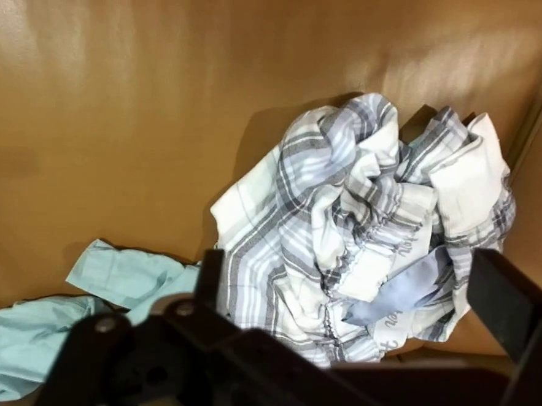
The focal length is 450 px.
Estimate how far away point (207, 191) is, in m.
0.425
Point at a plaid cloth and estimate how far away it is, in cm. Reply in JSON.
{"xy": [354, 198], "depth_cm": 38.4}
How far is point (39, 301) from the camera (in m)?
0.444
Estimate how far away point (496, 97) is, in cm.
44.7
